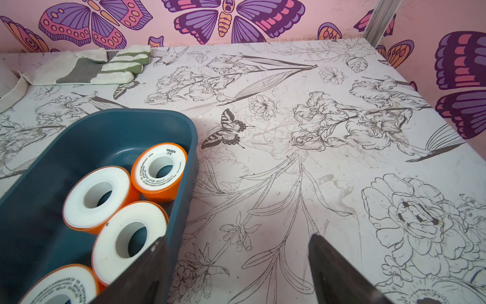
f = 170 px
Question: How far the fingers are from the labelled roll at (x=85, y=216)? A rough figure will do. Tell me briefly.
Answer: The labelled roll at (x=85, y=216) is 0.18m away.

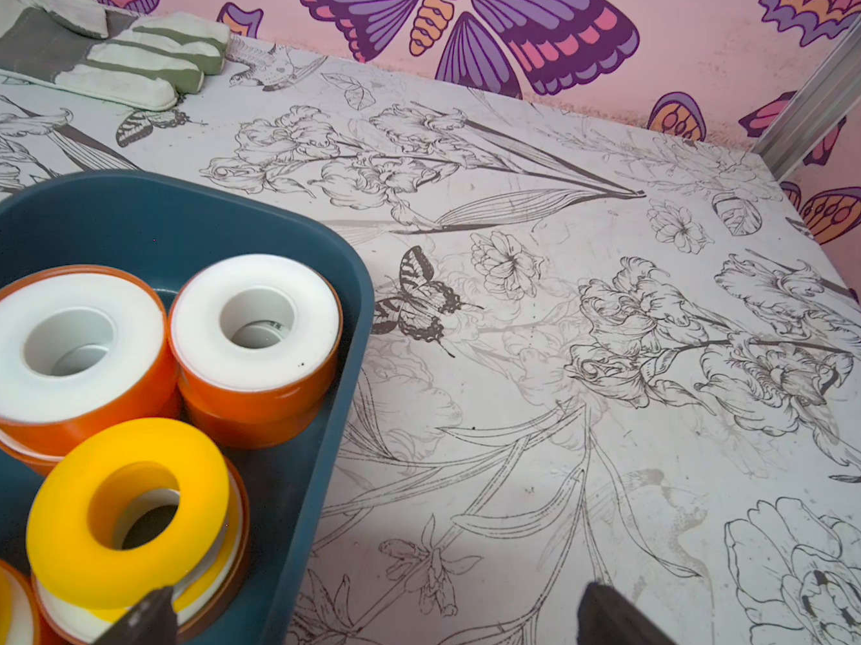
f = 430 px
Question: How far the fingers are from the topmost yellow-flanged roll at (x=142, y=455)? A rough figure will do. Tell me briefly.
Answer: The topmost yellow-flanged roll at (x=142, y=455) is 0.10m away.

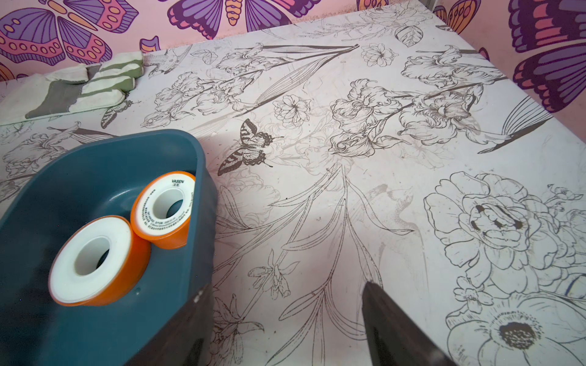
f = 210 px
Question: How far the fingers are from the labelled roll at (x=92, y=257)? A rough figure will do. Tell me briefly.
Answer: The labelled roll at (x=92, y=257) is 0.21m away.

